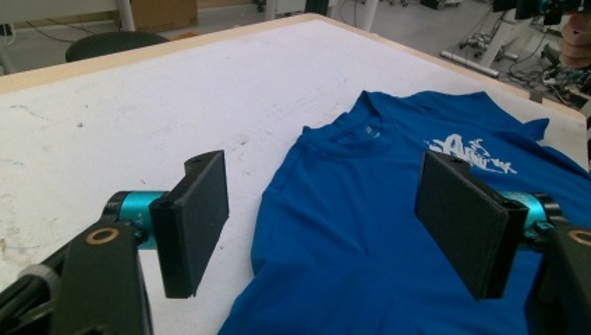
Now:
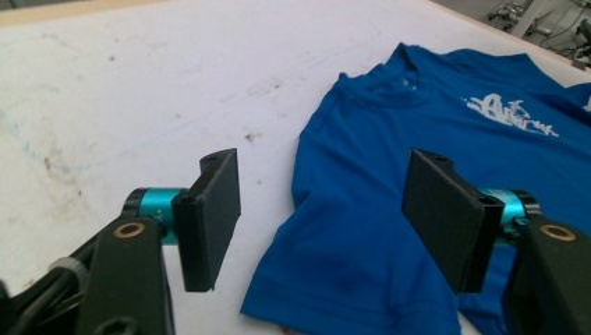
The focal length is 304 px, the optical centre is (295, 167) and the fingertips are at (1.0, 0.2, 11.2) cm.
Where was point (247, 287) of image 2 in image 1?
out of view
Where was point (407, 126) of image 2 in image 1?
[370, 175]
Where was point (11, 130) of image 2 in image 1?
out of view
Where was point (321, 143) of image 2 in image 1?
[283, 201]
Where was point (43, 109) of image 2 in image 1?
[5, 185]
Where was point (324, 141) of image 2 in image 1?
[286, 199]
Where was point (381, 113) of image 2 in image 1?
[344, 164]
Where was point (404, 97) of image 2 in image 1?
[368, 144]
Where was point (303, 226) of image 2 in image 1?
[260, 295]
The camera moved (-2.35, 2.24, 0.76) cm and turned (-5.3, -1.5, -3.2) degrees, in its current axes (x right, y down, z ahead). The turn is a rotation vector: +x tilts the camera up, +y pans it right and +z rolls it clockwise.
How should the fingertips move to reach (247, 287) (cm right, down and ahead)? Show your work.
Same point in image 1: out of view, so can't triangulate
Depth ≈ 15.6 cm
Right of the camera = (x − centre x) × depth ÷ focal length = (247 − 295) × 15.6 ÷ 304 = -2.5 cm
Down from the camera = (y − centre y) × depth ÷ focal length = (287 − 167) × 15.6 ÷ 304 = 6.2 cm
From the fingertips = (right, down, depth) − fingertips = (-2.5, 6.2, 15.6) − (1.0, 0.2, 11.2) = (-3.5, 6.0, 4.4) cm
Between the fingers? no
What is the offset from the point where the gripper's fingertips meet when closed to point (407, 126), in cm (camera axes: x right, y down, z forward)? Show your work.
Same point in image 1: (370, 175)
Lens distortion: small
With the camera's turn undone = (370, 175) rotated by (5.3, 1.5, 3.2) degrees = (379, 151)
Disparity in x = 379 − 407 = -28 px
Pixels from centre = 379 − 295 = 84 px
Depth = (focal length × move right − pixels from centre × move ahead) ÷ disparity = (304 × (-2.35) − 84 × 0.76) ÷ (-28) = (-714.4 − 63.84) ÷ (-28) = -778.24 ÷ (-28) = 27.8 cm
Right of the camera = (x − centre x) × depth ÷ focal length = (407 − 295) × 27.8 ÷ 304 = 10.2 cm
Down from the camera = (y − centre y) × depth ÷ focal length = (126 − 167) × 27.8 ÷ 304 = -3.7 cm
From the fingertips = (right, down, depth) − fingertips = (10.2, -3.7, 27.8) − (1.0, 0.2, 11.2) = (9.2, -3.9, 16.6) cm
Between the fingers? no
